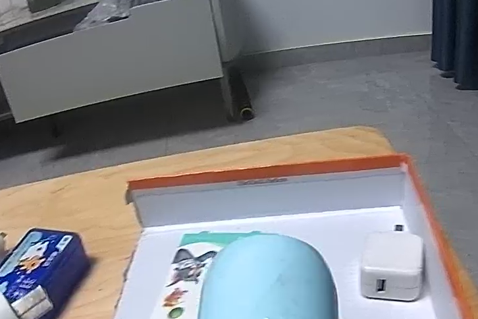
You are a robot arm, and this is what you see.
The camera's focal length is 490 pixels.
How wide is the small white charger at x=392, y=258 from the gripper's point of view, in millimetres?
40 millimetres
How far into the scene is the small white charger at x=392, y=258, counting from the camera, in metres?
0.307 metres
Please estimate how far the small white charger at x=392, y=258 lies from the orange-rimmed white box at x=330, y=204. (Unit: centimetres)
9.5 centimetres
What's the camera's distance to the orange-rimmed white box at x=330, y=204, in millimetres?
389 millimetres
